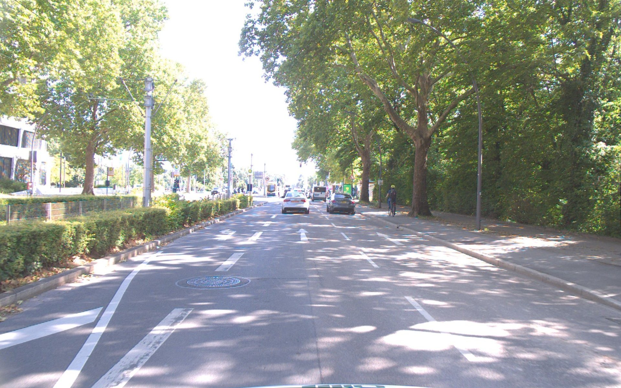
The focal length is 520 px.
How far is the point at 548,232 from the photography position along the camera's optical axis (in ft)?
63.4

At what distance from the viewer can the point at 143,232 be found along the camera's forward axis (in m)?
14.5

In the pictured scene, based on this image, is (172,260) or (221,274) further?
(172,260)

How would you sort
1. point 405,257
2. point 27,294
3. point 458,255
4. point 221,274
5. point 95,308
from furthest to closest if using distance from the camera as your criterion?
point 458,255 → point 405,257 → point 221,274 → point 27,294 → point 95,308

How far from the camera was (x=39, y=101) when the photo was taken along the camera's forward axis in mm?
51699

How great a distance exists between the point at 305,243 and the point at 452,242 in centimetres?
467

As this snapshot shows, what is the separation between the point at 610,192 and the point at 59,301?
18.6 meters

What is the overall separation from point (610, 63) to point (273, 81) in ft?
74.9

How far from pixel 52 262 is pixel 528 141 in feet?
76.8

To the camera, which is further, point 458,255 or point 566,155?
point 566,155

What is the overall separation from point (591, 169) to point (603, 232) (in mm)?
5798

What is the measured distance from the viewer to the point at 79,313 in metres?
6.41

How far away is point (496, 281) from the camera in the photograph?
9.47 metres

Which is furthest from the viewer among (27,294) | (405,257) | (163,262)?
(405,257)

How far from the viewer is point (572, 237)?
57.4ft

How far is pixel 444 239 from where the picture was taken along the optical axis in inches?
662

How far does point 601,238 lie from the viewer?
17.2 metres

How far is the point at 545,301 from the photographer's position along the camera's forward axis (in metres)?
7.79

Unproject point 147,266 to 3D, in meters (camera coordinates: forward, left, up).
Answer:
(10.33, 3.33, -1.44)

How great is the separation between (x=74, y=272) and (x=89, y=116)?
56502 millimetres

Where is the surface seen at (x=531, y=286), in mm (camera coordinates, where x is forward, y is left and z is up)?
(9100, -3755, -1590)

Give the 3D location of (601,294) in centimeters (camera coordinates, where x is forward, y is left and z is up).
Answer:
(819, -448, -155)
